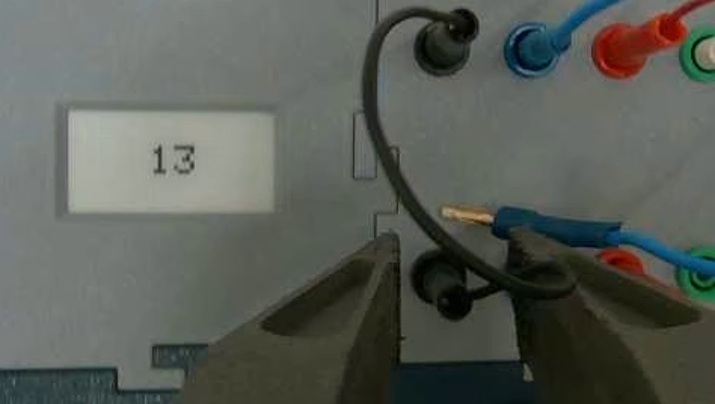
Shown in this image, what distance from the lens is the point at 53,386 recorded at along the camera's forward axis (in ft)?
0.541

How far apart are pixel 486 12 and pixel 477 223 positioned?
5.3 cm

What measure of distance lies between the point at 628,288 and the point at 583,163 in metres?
0.066

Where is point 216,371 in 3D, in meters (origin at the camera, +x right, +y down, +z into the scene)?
(-0.017, 0.020, 0.082)

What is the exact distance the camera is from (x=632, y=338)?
8.5cm

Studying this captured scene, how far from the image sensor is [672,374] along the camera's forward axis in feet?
0.249

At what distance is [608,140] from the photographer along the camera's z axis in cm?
16.1

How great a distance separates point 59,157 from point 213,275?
46 mm

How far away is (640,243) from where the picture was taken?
6.01 inches

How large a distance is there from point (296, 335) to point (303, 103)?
0.266 feet

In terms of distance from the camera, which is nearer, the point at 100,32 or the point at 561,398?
the point at 561,398

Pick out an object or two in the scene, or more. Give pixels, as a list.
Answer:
- loose blue plug (549, 226)
- thin black wire (371, 92)

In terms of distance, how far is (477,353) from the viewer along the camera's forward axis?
16.5cm

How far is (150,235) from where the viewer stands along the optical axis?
16.3 cm

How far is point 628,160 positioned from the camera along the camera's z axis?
0.161m

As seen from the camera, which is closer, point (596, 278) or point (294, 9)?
point (596, 278)

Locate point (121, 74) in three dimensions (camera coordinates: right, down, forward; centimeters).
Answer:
(-5.6, -3.1, 15.9)
